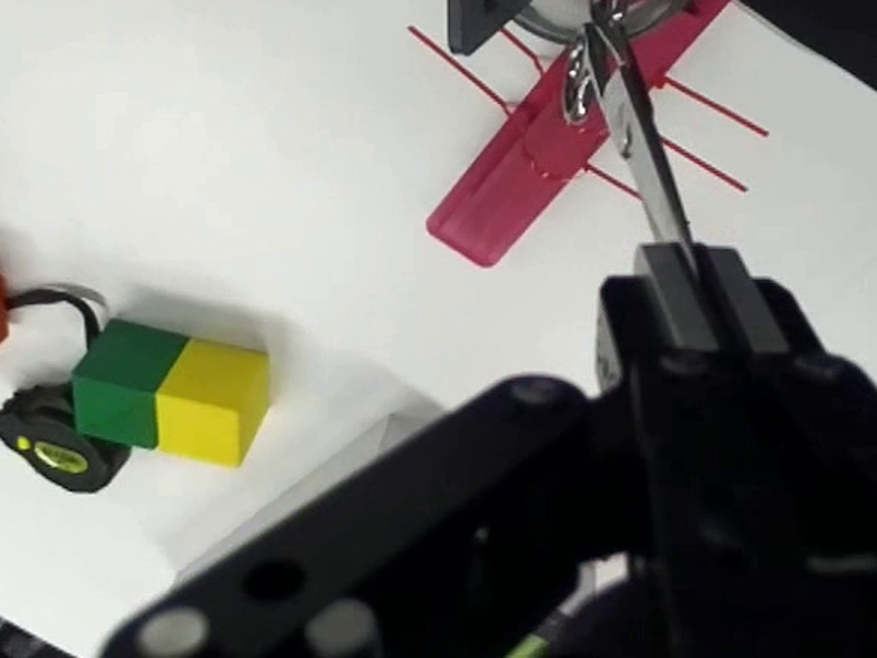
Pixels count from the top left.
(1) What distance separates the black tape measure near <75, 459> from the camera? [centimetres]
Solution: 65.0 centimetres
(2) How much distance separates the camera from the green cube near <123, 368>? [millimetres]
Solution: 600 millimetres
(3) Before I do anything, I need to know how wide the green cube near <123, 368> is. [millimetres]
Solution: 49 millimetres
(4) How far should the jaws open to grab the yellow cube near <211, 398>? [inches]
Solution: 2.5 inches
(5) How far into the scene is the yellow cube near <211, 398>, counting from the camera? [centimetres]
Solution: 58.8 centimetres
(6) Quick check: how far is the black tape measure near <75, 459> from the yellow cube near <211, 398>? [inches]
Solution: 5.0 inches
